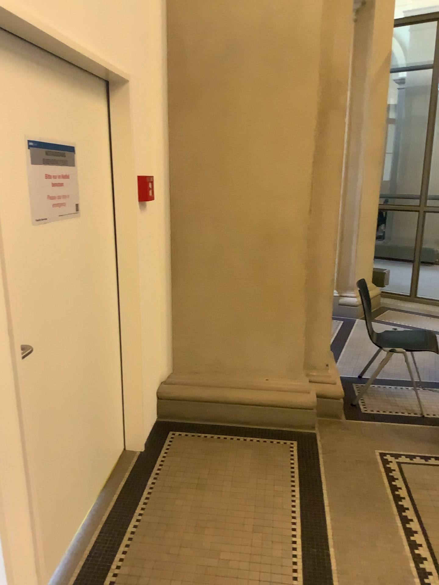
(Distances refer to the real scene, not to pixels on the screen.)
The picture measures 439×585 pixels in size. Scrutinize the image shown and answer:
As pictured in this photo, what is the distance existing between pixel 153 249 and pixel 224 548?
1700 mm

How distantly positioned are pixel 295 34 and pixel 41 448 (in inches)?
93.9

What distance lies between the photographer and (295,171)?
2.80 m

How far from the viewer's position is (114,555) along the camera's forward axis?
204cm

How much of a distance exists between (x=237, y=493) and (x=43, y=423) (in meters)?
1.12

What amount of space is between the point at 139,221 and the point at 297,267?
973 mm

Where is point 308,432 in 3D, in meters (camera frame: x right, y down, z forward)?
(0.56, 0.90, 3.00)

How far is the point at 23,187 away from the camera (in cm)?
156

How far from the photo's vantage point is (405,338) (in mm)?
3264

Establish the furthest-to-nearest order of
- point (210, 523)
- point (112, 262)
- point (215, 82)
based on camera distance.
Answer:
point (215, 82), point (112, 262), point (210, 523)

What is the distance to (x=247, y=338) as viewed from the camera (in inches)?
121

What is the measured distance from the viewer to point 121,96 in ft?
7.93

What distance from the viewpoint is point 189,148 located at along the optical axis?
285 cm

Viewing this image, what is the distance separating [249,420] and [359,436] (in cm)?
67

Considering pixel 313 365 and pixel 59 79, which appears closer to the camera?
pixel 59 79

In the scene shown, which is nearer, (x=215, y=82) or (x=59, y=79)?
(x=59, y=79)

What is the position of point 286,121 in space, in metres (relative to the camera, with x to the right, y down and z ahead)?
(0.38, -0.93, 2.74)

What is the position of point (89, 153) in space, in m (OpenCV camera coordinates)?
(-0.58, -0.59, 2.16)

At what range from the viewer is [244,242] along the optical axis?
9.63 ft

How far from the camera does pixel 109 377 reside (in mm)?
2594

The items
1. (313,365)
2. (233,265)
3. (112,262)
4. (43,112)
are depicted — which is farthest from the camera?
(313,365)

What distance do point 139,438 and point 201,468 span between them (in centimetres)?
49

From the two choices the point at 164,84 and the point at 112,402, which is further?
the point at 164,84
